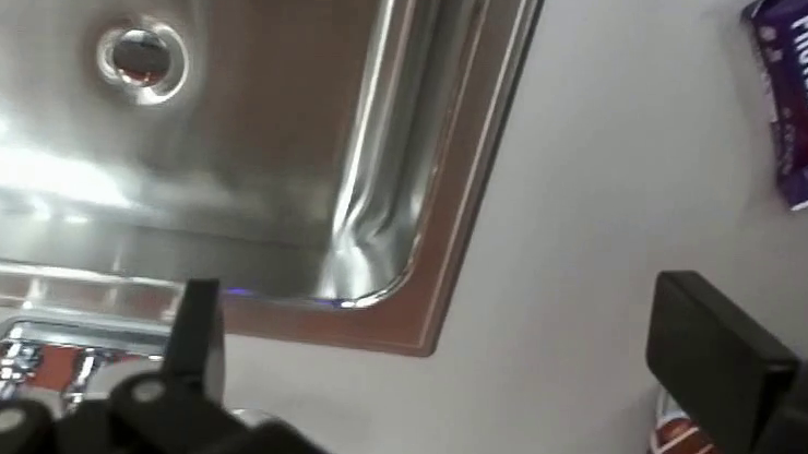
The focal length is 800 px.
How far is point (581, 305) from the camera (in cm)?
55.2
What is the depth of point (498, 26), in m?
0.46
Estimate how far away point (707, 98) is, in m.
0.48
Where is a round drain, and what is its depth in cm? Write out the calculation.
Position in the image: (141, 58)
Endpoints: (101, 73), (185, 52)
Size in pixels = √((185 - 101)² + (73 - 52)²) = 87 px
Actual size ≈ 6.4 cm
Depth = focal length · actual size / size in pixels = 800 · 6.4 / 87 = 58.9 cm
